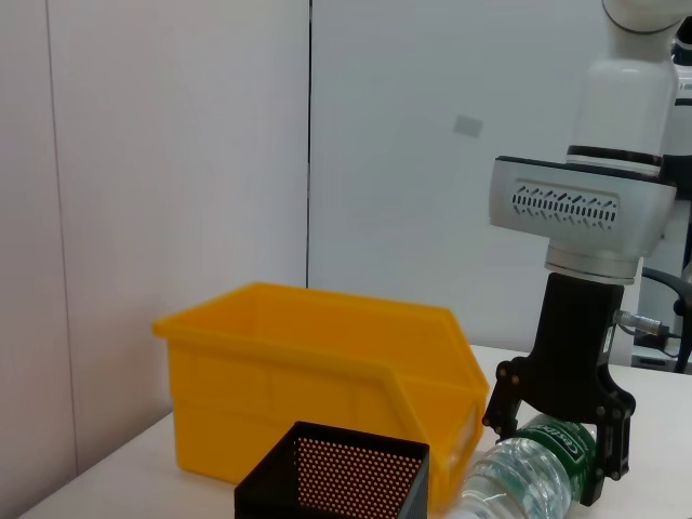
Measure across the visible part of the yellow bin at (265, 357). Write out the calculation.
Physical size ≈ 23.5 cm
Opposite edges: (169, 373), (483, 412)
Size in pixels = √((483 - 169)² + (412 - 373)²) = 316 px
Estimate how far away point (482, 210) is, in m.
0.78
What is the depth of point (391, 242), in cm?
82.6
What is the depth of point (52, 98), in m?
0.46
